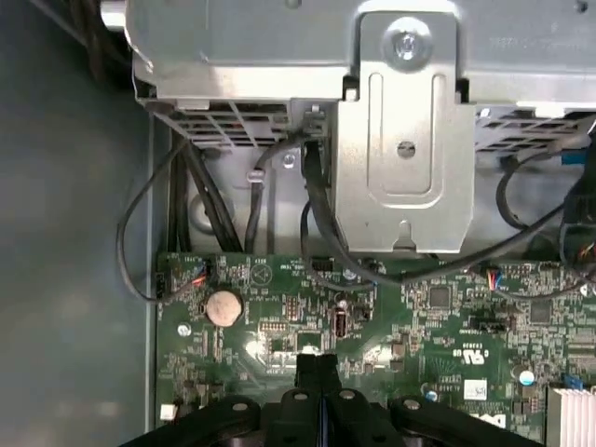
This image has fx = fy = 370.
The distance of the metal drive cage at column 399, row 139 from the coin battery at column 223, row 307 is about 13.3 cm.
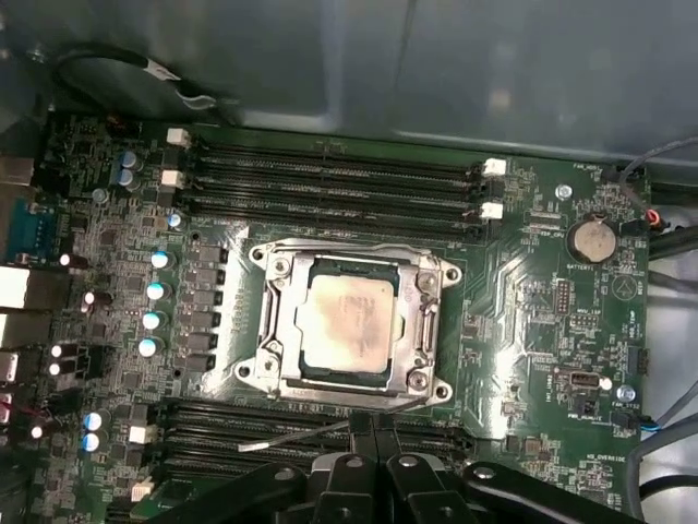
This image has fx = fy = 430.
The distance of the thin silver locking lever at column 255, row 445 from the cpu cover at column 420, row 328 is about 9.3 cm.
